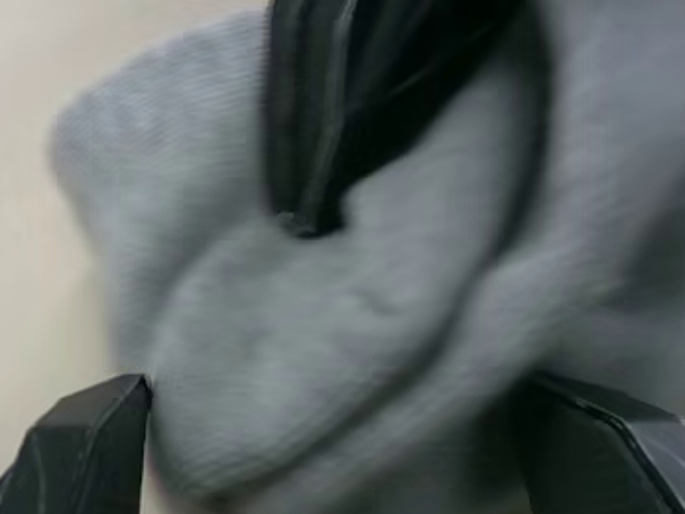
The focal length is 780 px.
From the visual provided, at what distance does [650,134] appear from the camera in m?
0.09

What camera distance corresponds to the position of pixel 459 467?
0.298 ft

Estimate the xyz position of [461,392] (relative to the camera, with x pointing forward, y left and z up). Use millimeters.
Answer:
(83, -12, -14)

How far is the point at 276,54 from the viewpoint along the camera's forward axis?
0.312 feet

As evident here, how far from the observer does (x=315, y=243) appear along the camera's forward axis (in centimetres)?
9.8

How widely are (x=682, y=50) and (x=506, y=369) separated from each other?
0.04m

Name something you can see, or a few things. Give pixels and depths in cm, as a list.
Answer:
- socks [406,353]: 8.4 cm

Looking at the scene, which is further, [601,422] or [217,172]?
[217,172]

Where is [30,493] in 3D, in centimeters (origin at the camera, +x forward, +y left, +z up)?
(6.5, 2.8, -2.1)

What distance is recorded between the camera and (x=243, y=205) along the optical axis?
0.341 ft

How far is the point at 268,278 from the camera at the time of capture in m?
0.10

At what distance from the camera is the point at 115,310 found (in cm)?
10.6

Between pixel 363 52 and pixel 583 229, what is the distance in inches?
1.21

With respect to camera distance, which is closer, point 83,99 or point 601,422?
point 601,422

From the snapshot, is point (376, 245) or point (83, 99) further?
point (83, 99)

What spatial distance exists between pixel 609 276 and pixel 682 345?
16 mm

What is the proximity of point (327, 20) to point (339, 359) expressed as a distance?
0.04 m

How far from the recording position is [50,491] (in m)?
0.07
